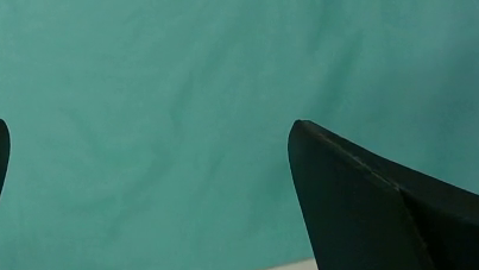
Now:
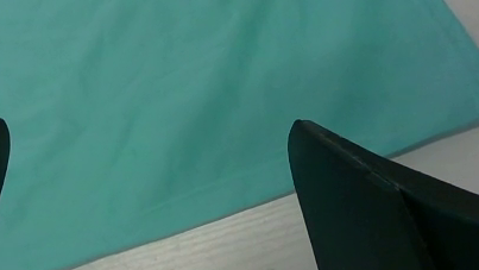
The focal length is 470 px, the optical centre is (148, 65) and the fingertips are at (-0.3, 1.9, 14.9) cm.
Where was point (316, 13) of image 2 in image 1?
[406, 65]
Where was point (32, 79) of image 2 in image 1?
[126, 111]
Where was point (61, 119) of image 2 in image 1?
[152, 151]
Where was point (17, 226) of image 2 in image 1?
[109, 247]
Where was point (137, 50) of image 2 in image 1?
[226, 90]
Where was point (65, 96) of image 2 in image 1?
[157, 130]
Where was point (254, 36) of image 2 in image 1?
[342, 84]
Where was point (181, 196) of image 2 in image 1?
[267, 235]
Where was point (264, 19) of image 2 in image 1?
[352, 68]
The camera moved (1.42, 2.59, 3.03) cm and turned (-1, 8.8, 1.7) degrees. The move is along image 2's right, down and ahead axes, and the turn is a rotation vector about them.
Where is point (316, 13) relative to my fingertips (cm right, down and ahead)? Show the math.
In image 1: (406, 65)
Lens distortion: small
With the camera's turn undone = (406, 65) rotated by (1, -8.8, -1.7) degrees = (319, 51)
Parallax in y = 51 − 13 = 38 px
Pixels from centre = 51 − 65 = -14 px
Depth = (focal length × move down − pixels from centre × move ahead) / parallax = (470 × 2.59 − (-14) × 3.03) / 38 = (1217.3 − (-42.42)) / 38 = 1259.72 / 38 = 33.2 cm
Right of the camera ≈ 12.0 cm
Down from the camera ≈ -3.6 cm
Offset = (right, down, depth) − fingertips = (12.0, -3.6, 33.2) − (-0.3, 1.9, 14.9) = (12.3, -5.5, 18.3) cm
Between the fingers? no
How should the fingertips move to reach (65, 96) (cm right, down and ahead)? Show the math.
In image 1: (157, 130)
Lens distortion: small
With the camera's turn undone = (157, 130) rotated by (1, -8.8, -1.7) degrees = (86, 123)
Parallax in y = 123 − 96 = 27 px
Pixels from centre = 123 − 65 = 58 px
Depth = (focal length × move down − pixels from centre × move ahead) / parallax = (470 × 2.59 − 58 × 3.03) / 27 = (1217.3 − 175.74) / 27 = 1041.56 / 27 = 38.6 cm
Right of the camera = (x − centre x) × depth / focal length = (65 − 148) × 38.6 / 470 = -6.8 cm
Down from the camera = (y − centre y) × depth / focal length = (96 − 65) × 38.6 / 470 = 2.5 cm
Offset = (right, down, depth) − fingertips = (-6.8, 2.5, 38.6) − (-0.3, 1.9, 14.9) = (-6.5, 0.6, 23.7) cm
Between the fingers? no
